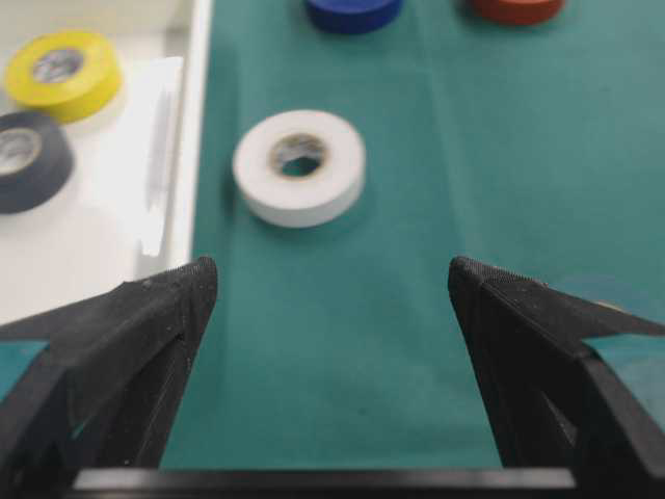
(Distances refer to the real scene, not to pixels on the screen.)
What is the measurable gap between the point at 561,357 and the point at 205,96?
1.262 feet

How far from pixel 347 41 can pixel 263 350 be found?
241mm

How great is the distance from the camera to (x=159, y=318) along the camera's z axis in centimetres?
12.4

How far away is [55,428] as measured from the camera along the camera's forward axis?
8.9 cm

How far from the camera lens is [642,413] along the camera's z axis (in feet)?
0.292

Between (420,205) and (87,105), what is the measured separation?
228 millimetres

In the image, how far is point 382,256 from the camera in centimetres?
37.0

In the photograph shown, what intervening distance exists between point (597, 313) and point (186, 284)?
0.081m

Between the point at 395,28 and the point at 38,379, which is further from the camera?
the point at 395,28

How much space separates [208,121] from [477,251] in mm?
195

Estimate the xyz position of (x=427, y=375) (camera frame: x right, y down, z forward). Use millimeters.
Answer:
(52, 66, 330)

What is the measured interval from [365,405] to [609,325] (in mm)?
226

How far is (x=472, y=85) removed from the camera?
0.438 metres

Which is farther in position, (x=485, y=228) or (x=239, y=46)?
(x=239, y=46)

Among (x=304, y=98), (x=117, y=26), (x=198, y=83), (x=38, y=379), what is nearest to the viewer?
(x=38, y=379)

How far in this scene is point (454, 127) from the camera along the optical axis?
16.49 inches

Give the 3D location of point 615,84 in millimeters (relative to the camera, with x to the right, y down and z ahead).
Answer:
(191, -104, 430)

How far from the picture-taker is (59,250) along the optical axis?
1.264 ft

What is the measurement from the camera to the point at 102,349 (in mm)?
100

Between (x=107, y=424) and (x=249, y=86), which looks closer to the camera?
(x=107, y=424)

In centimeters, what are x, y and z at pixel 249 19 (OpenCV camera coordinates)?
(-5.4, -16.7, 49.0)

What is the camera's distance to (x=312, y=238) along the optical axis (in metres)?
0.380

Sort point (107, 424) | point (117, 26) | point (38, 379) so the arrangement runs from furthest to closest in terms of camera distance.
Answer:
1. point (117, 26)
2. point (107, 424)
3. point (38, 379)
